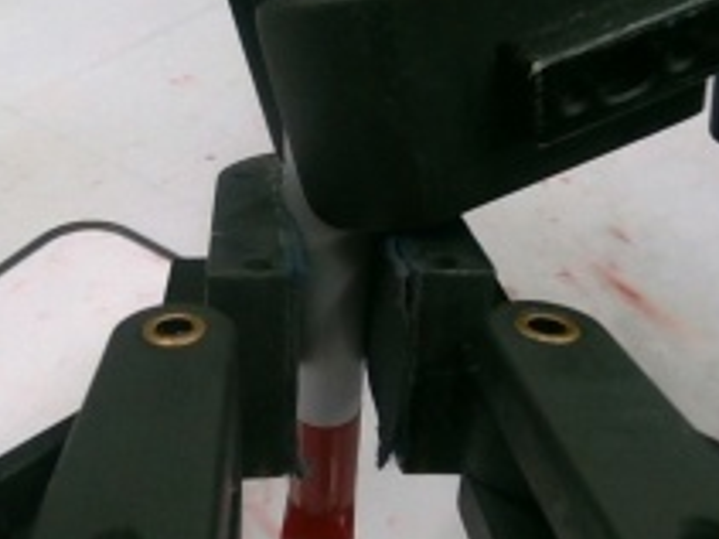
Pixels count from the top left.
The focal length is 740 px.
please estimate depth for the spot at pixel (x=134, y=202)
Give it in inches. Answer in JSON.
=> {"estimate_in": 9.4}
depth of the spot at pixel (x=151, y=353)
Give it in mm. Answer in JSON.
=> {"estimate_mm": 70}
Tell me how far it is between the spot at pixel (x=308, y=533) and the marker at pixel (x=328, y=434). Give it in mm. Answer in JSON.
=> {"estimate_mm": 15}
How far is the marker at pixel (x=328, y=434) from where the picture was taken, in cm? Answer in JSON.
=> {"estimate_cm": 10.3}
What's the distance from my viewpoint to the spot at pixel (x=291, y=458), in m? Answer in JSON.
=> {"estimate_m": 0.084}
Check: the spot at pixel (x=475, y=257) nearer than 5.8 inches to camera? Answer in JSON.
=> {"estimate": true}
